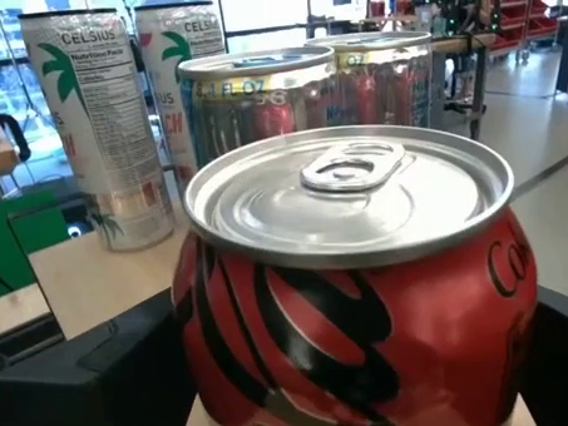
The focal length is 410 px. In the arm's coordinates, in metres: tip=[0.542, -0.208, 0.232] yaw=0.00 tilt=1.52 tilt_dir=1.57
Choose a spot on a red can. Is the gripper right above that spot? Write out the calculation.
Red can: pixel (355, 301)
Going straight down, the gripper lands at: (362, 290)
Offset right in the picture: about -0.003 m
Offset up in the picture: about -0.043 m
Picture right, in the arm's axes = (cos(yaw), sin(yaw)) = (cos(0.00), sin(0.00)) = (1.000, 0.000)
Picture up, in the arm's axes = (-sin(yaw), cos(yaw)) = (0.000, 1.000)
Move = offset right * picture right + offset up * picture up = -0.003 * (1.000, 0.000) + (-0.043) * (0.000, 1.000) = (-0.003, -0.043) m
New position = tip + move = (0.542, -0.208) + (-0.003, -0.043) = (0.539, -0.251) m
Distance to move = sqrt((-0.003)^2 + (-0.043)^2) = 0.043 m
Lined up (within 0.02 m)? 0.043 >= 0.02, so no
